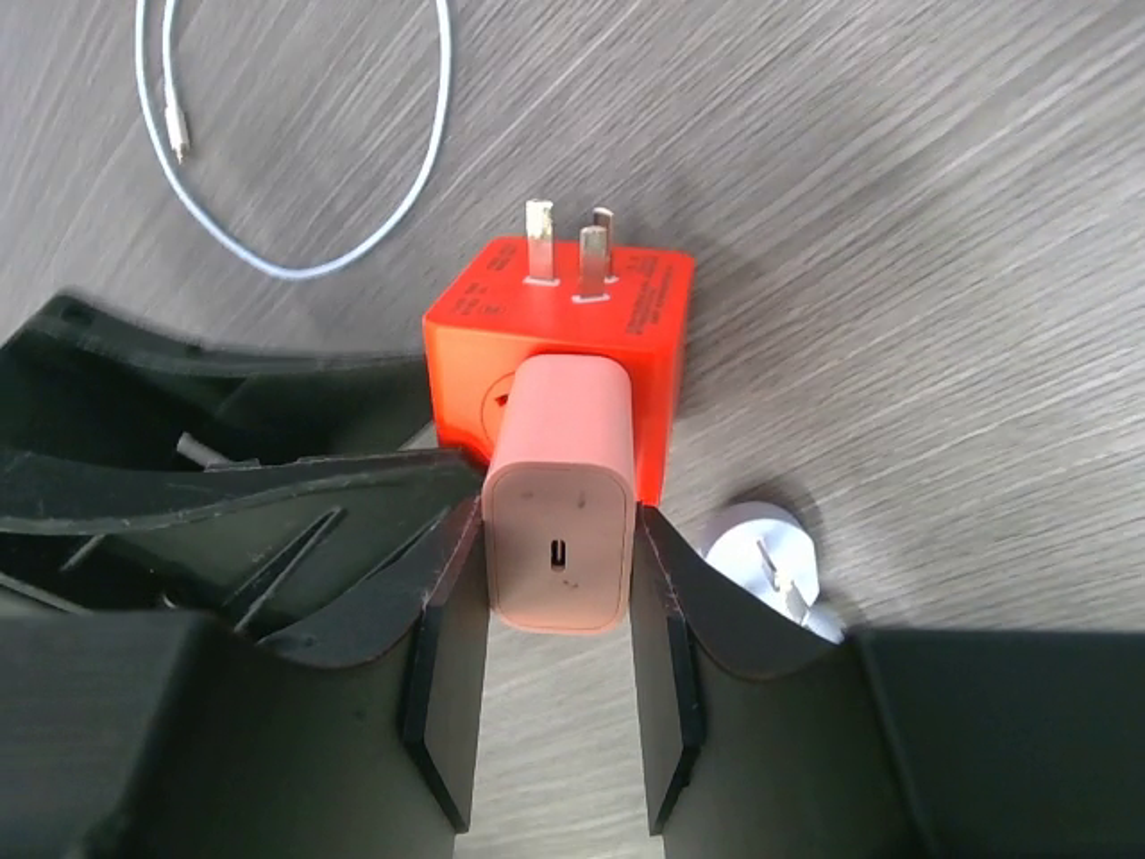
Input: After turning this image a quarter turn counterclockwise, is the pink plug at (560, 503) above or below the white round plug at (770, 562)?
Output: Below.
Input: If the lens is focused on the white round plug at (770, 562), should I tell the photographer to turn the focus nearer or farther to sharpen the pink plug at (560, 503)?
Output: Nearer.
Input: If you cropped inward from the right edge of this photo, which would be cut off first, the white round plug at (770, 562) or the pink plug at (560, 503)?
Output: The white round plug.
